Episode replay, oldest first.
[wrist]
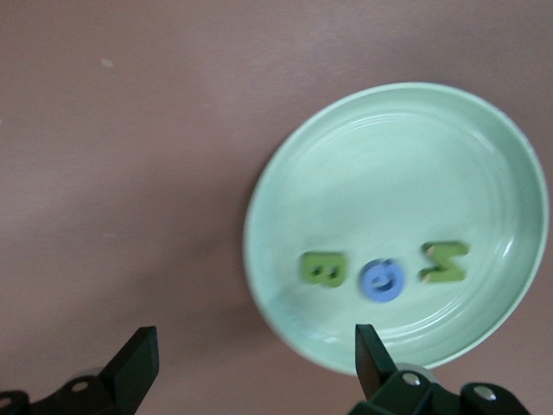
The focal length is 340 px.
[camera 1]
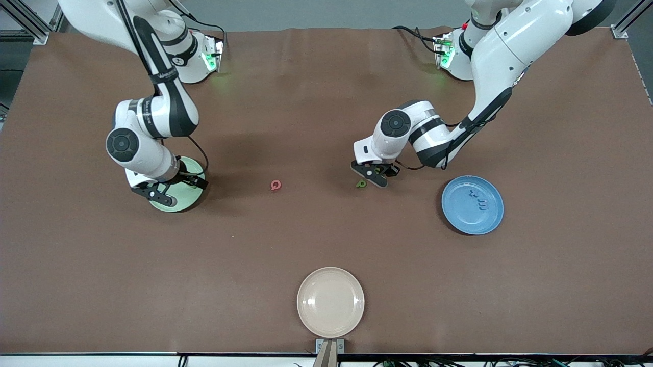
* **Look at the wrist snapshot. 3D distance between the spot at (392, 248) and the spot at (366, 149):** 7 centimetres.
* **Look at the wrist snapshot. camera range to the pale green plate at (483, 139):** 21 centimetres.
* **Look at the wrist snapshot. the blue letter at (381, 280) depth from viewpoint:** 24 centimetres.
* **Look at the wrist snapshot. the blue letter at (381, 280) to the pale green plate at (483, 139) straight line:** 12 centimetres.
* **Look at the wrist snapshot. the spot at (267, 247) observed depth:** 22 centimetres.
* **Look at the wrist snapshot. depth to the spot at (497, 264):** 24 centimetres.
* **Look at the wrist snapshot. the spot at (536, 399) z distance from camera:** 28 centimetres.
